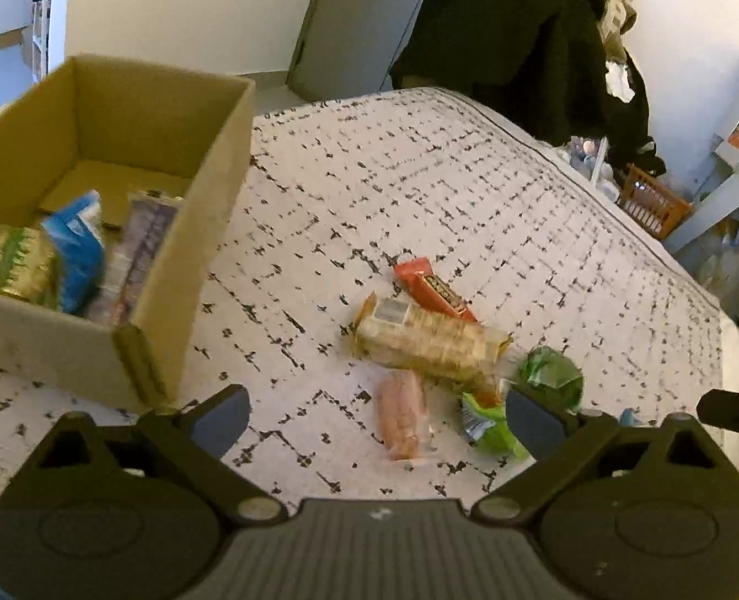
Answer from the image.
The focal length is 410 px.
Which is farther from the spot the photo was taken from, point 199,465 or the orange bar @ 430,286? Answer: the orange bar @ 430,286
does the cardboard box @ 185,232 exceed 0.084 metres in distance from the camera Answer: yes
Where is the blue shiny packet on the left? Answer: Inside the cardboard box
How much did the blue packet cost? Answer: I can't tell its price from the photo.
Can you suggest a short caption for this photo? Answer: Snack packets beside an open box
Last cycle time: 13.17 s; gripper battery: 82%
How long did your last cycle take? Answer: My last cycle took 13.17 s.
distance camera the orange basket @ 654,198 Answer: 0.52 metres
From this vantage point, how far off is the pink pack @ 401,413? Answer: 0.21 metres
